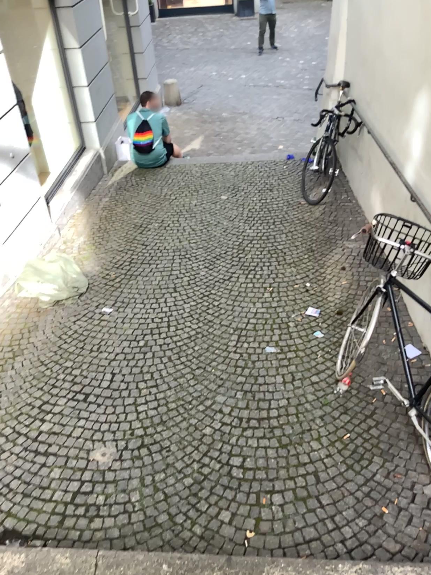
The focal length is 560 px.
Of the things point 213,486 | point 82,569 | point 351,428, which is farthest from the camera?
point 351,428

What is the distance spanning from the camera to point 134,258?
16.1 feet

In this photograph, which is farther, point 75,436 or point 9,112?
point 9,112

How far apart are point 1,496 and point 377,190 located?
139 inches

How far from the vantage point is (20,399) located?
346 cm

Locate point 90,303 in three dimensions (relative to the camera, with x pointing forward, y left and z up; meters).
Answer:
(4.35, 0.97, -0.12)

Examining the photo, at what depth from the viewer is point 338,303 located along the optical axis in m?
4.18

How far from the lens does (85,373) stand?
365 centimetres

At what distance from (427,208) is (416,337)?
0.82 meters

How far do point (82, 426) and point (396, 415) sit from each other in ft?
5.94

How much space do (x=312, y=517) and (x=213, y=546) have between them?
494mm

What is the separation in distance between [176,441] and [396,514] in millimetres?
1213

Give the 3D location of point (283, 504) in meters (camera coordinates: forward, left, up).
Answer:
(2.71, -0.34, -1.07)

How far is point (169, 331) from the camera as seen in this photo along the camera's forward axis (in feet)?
13.1

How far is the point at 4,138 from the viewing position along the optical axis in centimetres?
428

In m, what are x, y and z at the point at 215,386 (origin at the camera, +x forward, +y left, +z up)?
(3.49, 0.00, -0.63)

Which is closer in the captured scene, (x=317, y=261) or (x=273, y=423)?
(x=273, y=423)

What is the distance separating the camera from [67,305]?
170 inches

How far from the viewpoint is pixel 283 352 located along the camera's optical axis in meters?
3.73

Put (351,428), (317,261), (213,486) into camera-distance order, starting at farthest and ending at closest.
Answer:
(317,261), (351,428), (213,486)

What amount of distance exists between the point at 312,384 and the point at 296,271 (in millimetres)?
1397

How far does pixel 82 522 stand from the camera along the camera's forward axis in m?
2.70

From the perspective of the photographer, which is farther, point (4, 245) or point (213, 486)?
point (4, 245)
